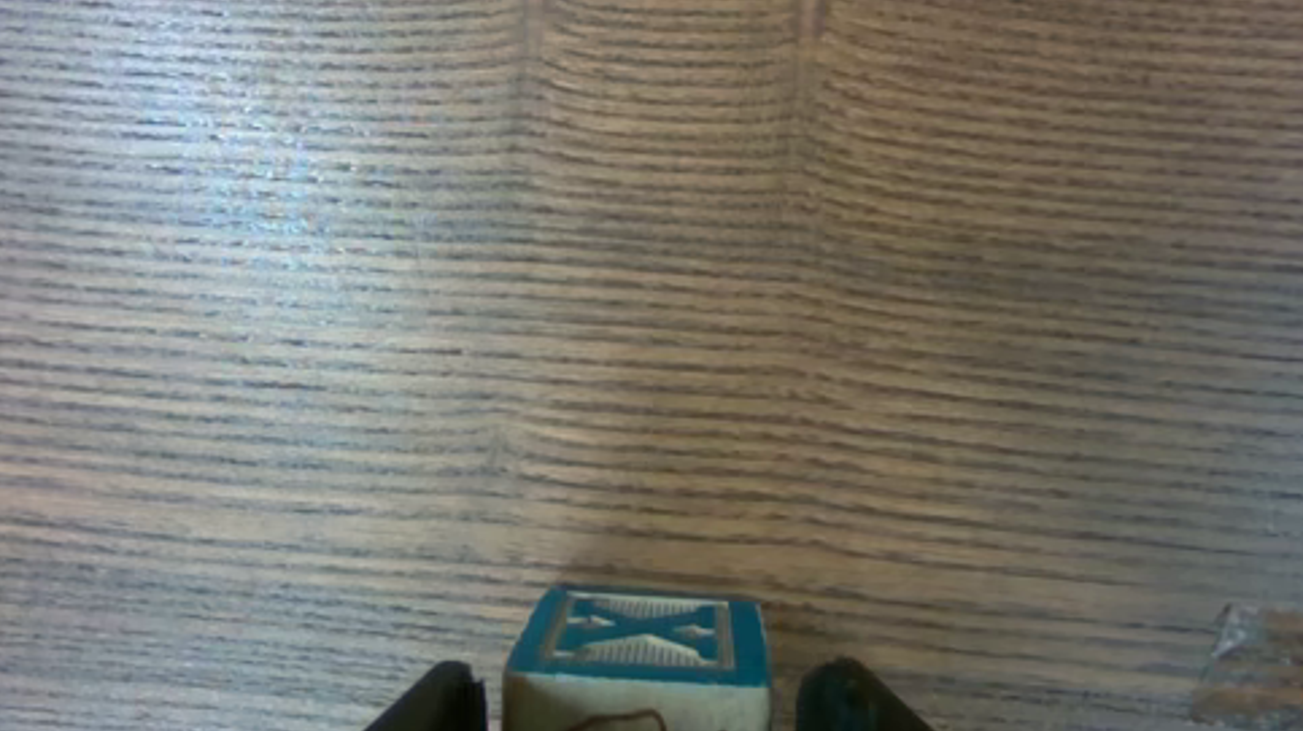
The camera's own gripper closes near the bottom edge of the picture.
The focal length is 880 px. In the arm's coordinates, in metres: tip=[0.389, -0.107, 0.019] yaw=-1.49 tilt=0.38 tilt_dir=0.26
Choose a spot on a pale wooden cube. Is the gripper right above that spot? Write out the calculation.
Pale wooden cube: at (632, 637)
Where the gripper would land: (647, 708)
Error right in the image ~ -0.003 m
Error up in the image ~ 0.004 m
Image right, in the arm's axes = (cos(yaw), sin(yaw)) = (cos(-1.49), sin(-1.49)) = (0.081, -0.997)
Image up, in the arm's axes = (-sin(yaw), cos(yaw)) = (0.997, 0.081)
Move = error right * image right + error up * image up = -0.003 * (0.081, -0.997) + 0.004 * (0.997, 0.081) = (0.004, 0.003) m
Target = tip + move = (0.389, -0.107) + (0.004, 0.003) = (0.393, -0.104) m
Distance to move = sqrt(0.004**2 + 0.003**2) = 0.005 m
Lined up (within 0.02 m)? 0.005 < 0.02, so yes
